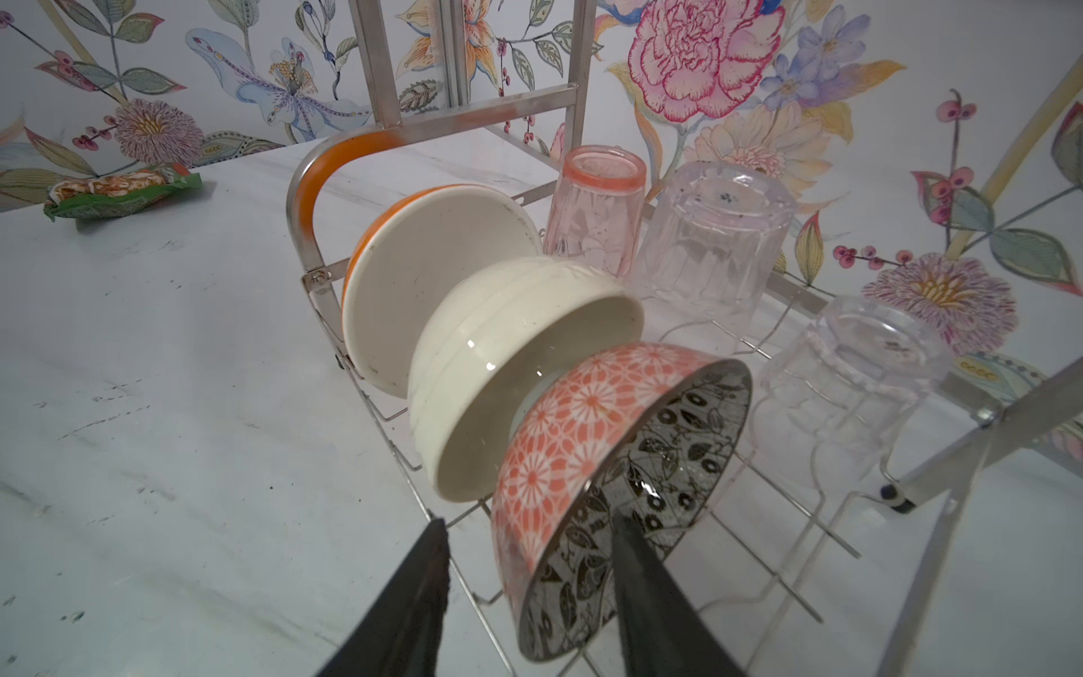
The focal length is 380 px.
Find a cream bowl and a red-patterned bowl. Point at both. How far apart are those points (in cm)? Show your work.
Cream bowl: at (536, 311), depth ≈ 12.5 cm
Red-patterned bowl: at (626, 438), depth ≈ 9.5 cm
Gap in the image plane ≈ 3.8 cm
Depth gap = 12.5 - 9.5 = 3.0 cm
Distance = √(gap in the image plane² + depth gap²) = √(3.8² + 3.0²) = 4.8 cm
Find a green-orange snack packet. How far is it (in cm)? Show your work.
Location: (110, 196)
Opposite edges: (119, 174), (125, 215)
Size in the image = √((125 - 119)² + (215 - 174)²) = 41 px
Actual size ≈ 4.3 cm
Distance = focal length · actual size / size in the image = 380 · 4.3 / 41 = 39.9 cm
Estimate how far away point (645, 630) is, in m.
0.070
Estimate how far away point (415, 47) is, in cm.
65.4
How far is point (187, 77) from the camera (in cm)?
50.5
